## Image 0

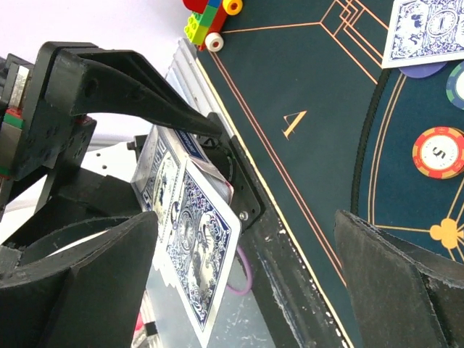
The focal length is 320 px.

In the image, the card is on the right.
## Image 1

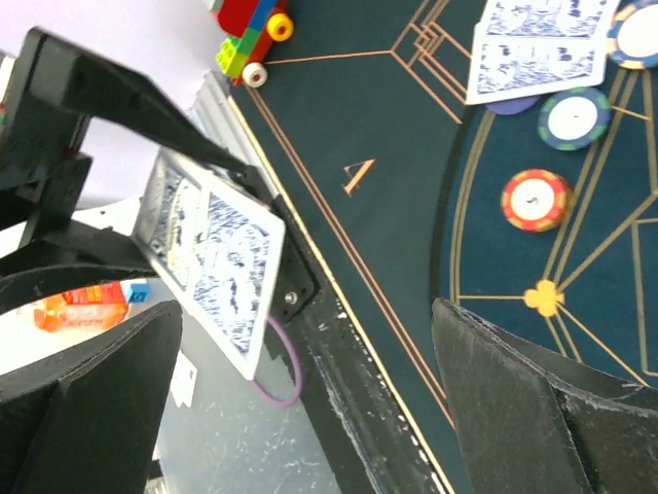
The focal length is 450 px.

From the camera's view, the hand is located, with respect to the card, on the left.
